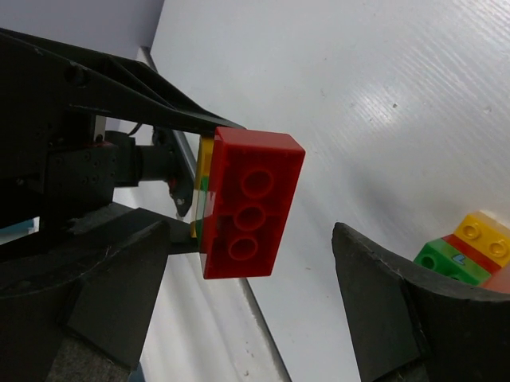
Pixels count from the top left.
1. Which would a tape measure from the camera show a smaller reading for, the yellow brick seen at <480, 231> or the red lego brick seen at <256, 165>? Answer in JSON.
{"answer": "the red lego brick"}
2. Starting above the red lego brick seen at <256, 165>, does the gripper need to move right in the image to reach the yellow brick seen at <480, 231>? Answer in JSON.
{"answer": "yes"}
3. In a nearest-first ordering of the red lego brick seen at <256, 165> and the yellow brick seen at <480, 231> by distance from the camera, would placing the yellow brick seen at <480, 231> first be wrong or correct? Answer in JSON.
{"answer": "wrong"}
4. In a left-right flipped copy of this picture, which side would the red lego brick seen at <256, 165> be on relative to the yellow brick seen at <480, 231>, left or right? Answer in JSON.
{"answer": "right"}
